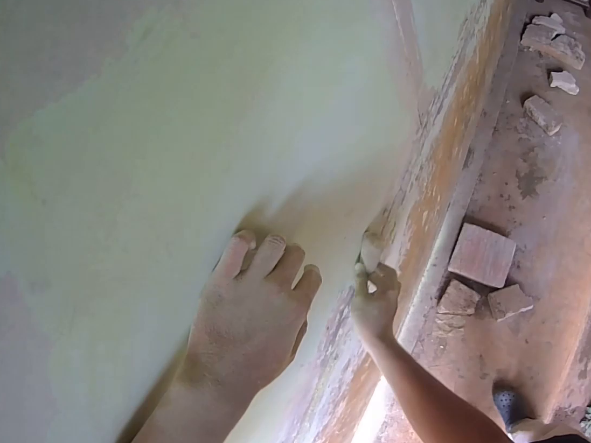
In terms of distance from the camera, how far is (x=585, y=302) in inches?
35.91

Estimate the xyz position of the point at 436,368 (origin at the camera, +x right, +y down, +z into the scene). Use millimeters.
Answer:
(524, 561, 1087)

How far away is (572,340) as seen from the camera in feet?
2.92

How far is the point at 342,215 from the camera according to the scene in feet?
1.46

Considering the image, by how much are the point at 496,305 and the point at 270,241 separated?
1096 mm

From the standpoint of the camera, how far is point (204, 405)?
0.661 ft

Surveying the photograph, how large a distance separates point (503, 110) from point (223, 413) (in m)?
1.67

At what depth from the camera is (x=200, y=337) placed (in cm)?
23.1

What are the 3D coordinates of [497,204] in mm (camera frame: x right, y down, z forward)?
(836, -96, 1208)

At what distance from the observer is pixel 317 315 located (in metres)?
0.48

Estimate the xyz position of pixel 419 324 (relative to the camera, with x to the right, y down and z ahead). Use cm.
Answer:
(47.1, 39.8, 116.8)

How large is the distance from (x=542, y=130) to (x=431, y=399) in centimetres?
146.2

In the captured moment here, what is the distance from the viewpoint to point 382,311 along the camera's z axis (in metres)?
0.46

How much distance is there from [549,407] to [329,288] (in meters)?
1.15

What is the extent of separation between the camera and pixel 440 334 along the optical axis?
3.723 ft

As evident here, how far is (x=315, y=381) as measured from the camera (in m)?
0.54
